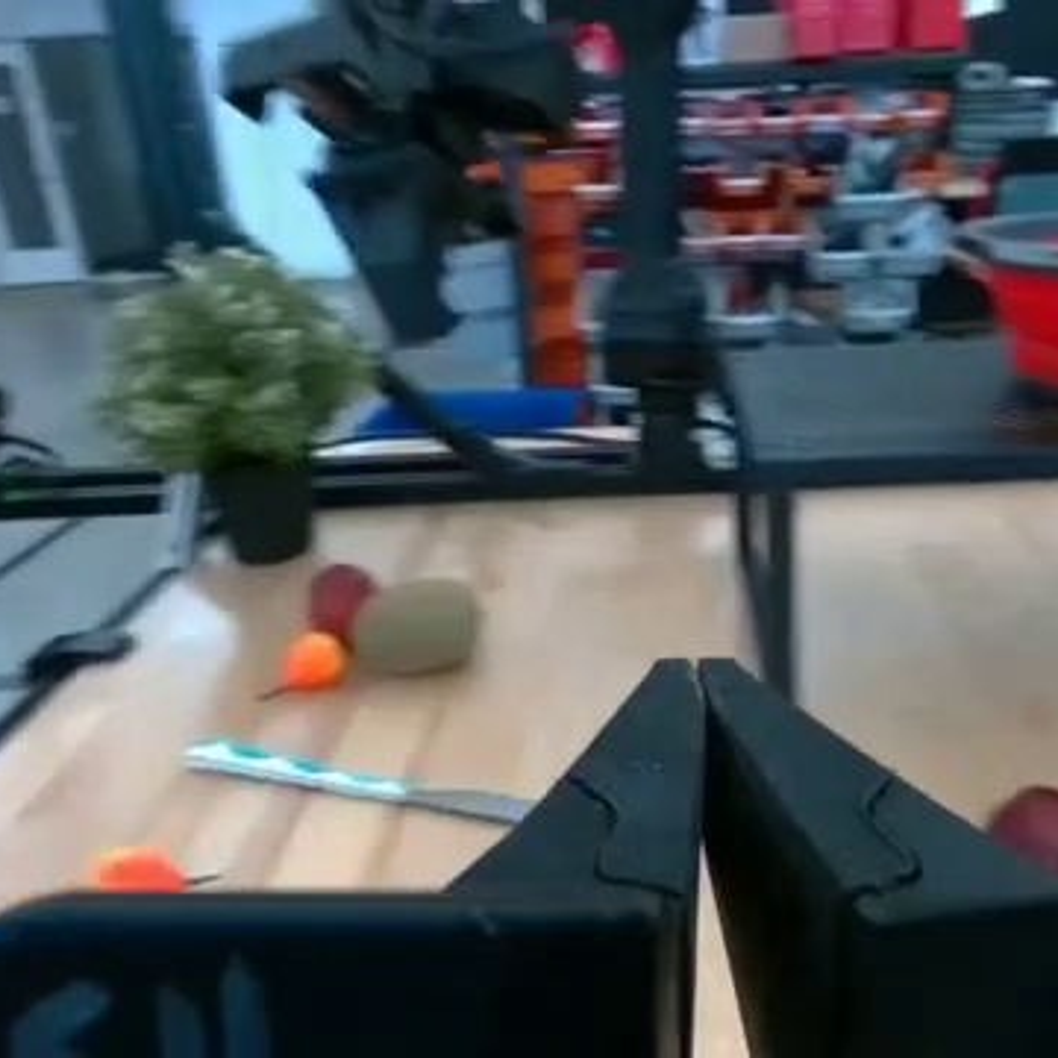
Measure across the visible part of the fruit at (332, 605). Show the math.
Physical size ≈ 4.4 cm
Endpoints: (320, 630), (354, 565)
Size in pixels = √((354 - 320)² + (630 - 565)²) = 73 px
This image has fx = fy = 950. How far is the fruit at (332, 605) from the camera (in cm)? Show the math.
Depth = focal length · physical size / size in pixels = 950 · 4.4 / 73 = 57.3 cm
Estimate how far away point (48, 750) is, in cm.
49.3
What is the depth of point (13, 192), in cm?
533.9
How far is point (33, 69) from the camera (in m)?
5.128
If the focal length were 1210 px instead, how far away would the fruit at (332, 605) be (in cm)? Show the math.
Depth = focal length · physical size / size in pixels = 1210 · 4.4 / 73 = 72.9 cm
